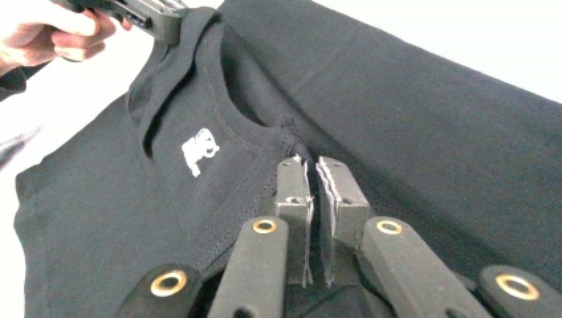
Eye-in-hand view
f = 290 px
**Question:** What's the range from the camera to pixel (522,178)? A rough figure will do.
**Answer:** The estimated depth of pixel (522,178) from the camera is 0.12 m.

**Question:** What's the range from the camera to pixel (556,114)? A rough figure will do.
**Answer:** The estimated depth of pixel (556,114) from the camera is 0.13 m.

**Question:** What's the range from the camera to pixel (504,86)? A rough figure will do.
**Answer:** The estimated depth of pixel (504,86) from the camera is 0.15 m.

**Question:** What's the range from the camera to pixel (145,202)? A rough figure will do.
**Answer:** The estimated depth of pixel (145,202) from the camera is 0.21 m.

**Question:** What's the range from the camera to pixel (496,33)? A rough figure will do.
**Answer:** The estimated depth of pixel (496,33) from the camera is 0.17 m.

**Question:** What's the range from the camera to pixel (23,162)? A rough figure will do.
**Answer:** The estimated depth of pixel (23,162) from the camera is 0.31 m.

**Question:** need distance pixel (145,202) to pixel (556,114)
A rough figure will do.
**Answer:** The real-world distance between pixel (145,202) and pixel (556,114) is approximately 0.24 m.

